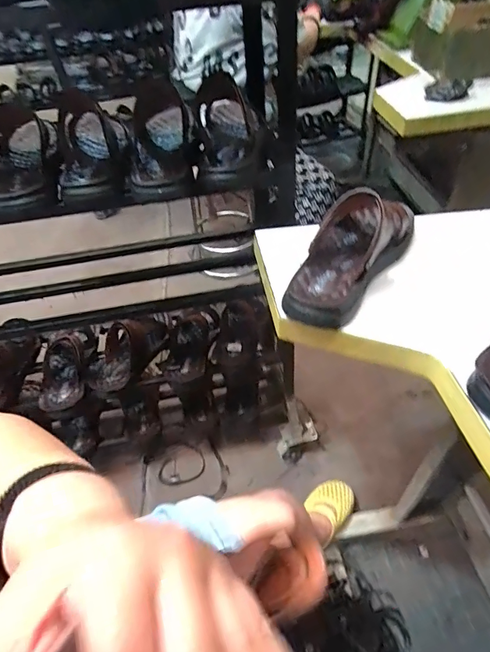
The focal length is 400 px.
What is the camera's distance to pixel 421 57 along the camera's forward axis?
41.35 inches

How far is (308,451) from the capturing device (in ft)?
3.701

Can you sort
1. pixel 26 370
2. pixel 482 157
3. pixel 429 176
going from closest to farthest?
pixel 26 370 → pixel 482 157 → pixel 429 176

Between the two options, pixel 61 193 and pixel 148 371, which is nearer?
pixel 61 193

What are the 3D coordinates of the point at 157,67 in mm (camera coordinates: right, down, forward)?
(-382, -1131, 1769)

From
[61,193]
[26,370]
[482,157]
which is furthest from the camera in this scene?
[482,157]

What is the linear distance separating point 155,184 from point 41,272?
0.468 m

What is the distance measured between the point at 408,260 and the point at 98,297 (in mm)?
612

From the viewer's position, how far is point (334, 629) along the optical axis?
693mm

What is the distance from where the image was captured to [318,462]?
1.104 m

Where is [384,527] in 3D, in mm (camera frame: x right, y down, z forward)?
(319, 460, 921)

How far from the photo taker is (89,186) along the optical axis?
1.850 ft

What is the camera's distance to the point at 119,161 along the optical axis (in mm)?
627

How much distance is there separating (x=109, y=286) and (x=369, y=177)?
153.0cm

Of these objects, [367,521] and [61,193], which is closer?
[61,193]

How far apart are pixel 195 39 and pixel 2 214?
978 millimetres

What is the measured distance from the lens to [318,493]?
0.966 metres

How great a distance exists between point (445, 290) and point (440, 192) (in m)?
1.247

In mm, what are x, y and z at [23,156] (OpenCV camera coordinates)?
(-373, -286, 686)

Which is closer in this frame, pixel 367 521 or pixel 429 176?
pixel 367 521

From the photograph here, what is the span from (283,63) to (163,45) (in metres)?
1.412

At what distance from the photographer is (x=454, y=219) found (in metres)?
0.630

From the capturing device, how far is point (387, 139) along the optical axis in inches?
37.88
